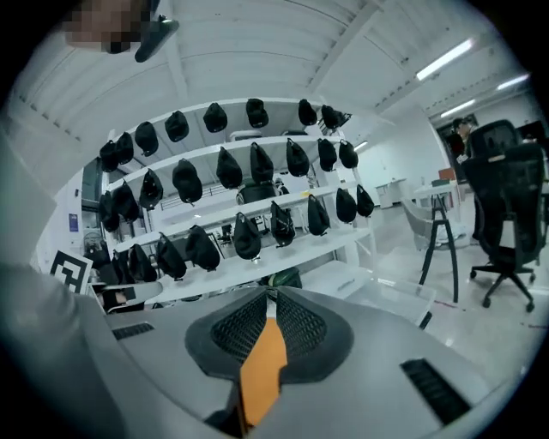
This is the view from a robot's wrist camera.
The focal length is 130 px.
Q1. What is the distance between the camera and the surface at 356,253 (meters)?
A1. 1.444 m.

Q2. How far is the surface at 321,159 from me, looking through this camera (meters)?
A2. 0.839 m.

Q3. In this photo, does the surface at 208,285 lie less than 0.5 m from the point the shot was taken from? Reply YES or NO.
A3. NO.

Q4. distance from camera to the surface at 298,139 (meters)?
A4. 0.826 m.

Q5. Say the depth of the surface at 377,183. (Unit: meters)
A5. 3.557 m.

